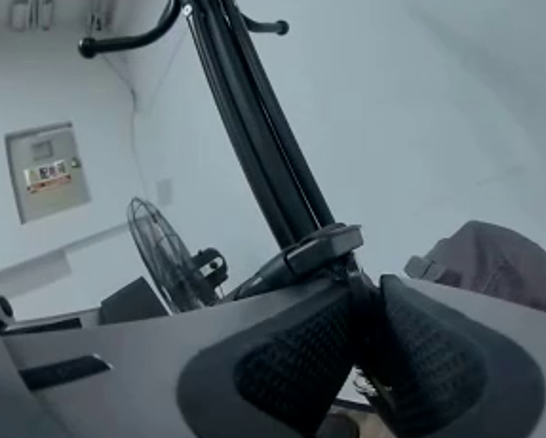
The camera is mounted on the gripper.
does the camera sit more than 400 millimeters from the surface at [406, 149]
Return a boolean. True
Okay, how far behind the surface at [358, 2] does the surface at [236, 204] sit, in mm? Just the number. 838
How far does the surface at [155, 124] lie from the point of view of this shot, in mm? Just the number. 2001
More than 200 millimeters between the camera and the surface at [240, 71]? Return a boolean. True
